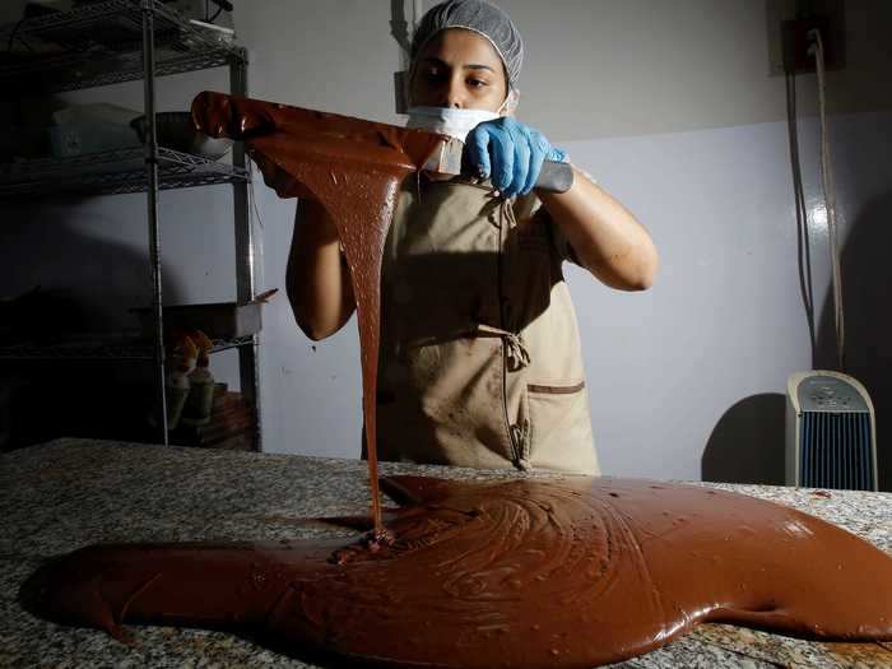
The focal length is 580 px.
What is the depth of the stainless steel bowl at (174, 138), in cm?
227.0
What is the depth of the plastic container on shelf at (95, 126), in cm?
241.0
